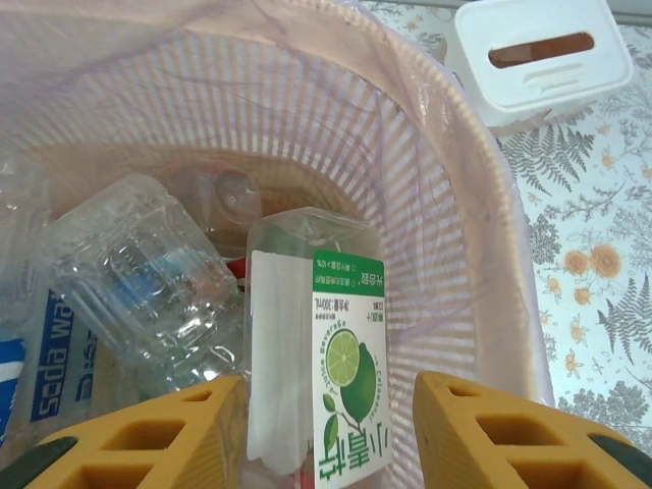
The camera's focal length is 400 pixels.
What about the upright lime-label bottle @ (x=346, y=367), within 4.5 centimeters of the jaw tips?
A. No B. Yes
A

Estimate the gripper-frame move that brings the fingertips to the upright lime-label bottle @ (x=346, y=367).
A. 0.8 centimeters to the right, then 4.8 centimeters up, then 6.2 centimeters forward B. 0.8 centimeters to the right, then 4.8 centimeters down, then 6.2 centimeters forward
B

